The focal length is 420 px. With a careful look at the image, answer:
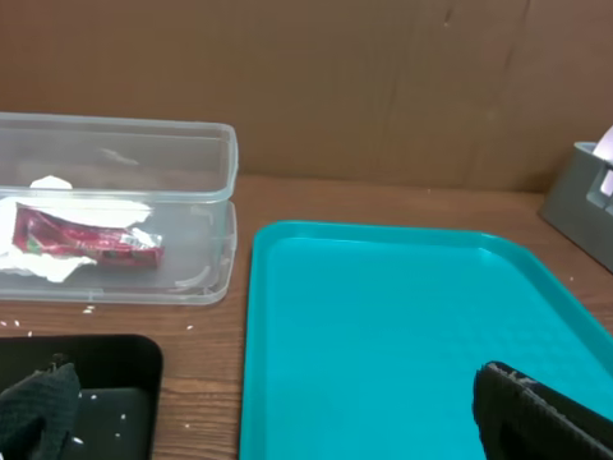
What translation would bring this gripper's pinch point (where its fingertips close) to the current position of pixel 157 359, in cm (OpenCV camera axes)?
(-8.7, 4.7, 15.9)

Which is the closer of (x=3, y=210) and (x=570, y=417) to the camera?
(x=570, y=417)

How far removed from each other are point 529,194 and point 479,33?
0.26 meters

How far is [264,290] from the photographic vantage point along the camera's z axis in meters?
0.38

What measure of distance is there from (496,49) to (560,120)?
15.5cm

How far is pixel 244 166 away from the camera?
1.997ft

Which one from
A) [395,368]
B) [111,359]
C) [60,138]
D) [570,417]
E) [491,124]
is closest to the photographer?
[570,417]

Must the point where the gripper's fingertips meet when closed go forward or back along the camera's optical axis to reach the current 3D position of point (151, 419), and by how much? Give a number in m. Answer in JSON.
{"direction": "forward", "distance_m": 0.156}

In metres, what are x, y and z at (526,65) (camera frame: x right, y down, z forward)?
(0.293, -0.219, 0.570)

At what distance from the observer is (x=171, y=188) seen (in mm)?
489

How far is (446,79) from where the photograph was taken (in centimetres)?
56.8

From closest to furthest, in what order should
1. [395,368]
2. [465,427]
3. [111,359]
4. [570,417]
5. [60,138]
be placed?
[570,417]
[111,359]
[465,427]
[395,368]
[60,138]

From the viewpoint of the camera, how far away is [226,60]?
0.53m

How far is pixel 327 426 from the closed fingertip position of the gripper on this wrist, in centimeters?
19.8

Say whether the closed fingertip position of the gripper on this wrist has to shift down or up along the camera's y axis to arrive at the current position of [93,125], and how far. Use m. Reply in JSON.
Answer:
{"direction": "up", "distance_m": 0.148}

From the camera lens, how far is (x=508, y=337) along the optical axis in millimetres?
364

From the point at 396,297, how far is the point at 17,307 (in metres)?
0.33

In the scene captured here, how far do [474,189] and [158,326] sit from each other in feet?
1.71

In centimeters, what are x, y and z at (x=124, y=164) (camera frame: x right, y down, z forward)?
(-21.2, -7.6, 46.8)

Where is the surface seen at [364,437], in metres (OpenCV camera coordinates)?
(0.036, 0.132, 0.264)

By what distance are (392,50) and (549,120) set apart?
26.1 cm

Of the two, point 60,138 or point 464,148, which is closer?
point 60,138

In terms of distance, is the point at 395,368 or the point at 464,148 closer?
the point at 395,368

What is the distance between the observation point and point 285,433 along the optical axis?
26.0cm

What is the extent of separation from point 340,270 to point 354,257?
0.098 ft

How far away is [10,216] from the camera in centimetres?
29.8

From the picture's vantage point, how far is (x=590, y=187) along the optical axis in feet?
1.72
